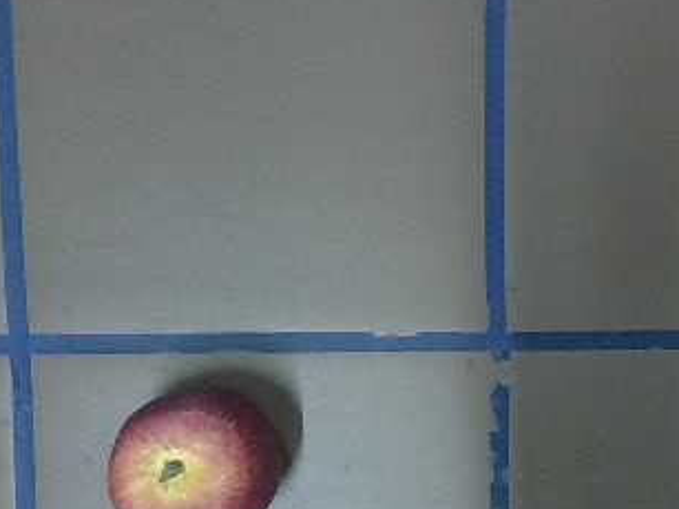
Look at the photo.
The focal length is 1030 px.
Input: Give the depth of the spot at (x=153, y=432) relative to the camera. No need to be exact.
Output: It's 0.47 metres away.
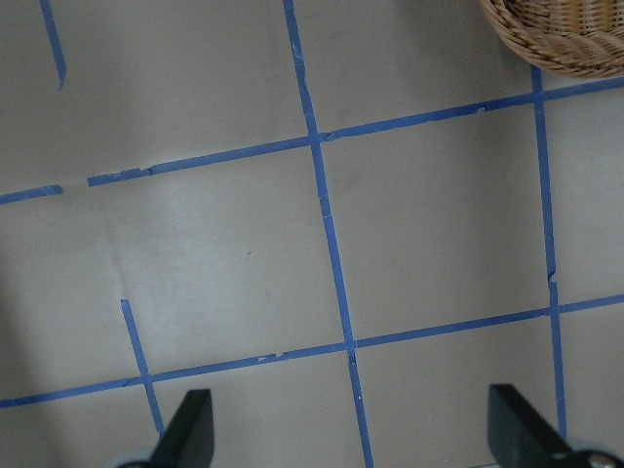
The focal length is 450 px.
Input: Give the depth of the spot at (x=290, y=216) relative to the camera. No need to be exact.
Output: It's 0.50 metres away.
